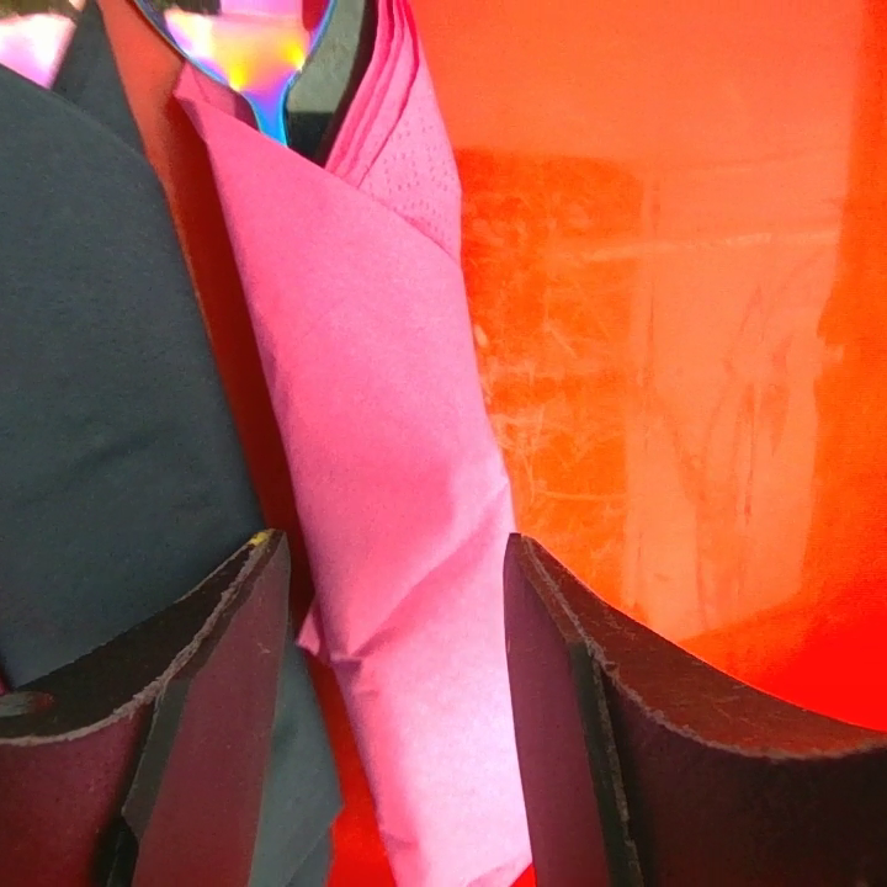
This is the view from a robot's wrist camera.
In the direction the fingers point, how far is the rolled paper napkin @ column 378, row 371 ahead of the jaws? 2.3 cm
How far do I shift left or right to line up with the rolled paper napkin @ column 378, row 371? Left by 0.3 cm
